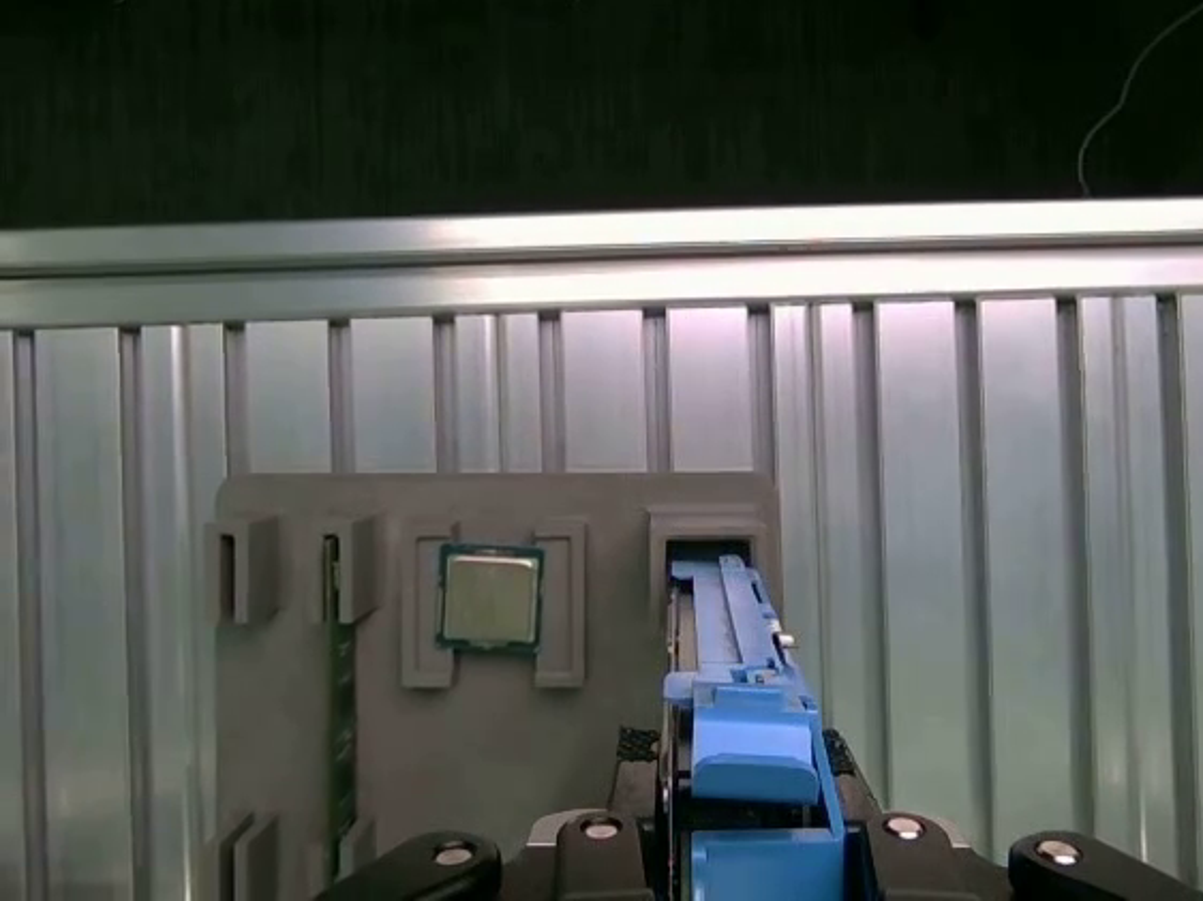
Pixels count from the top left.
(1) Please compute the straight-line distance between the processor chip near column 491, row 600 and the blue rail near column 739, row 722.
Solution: About 18.2cm, straight-line.
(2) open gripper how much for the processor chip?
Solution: I'd say 3.7cm.
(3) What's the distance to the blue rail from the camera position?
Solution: It's roughly 13.4cm from the lens.
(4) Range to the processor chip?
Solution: Roughly 29.7cm.
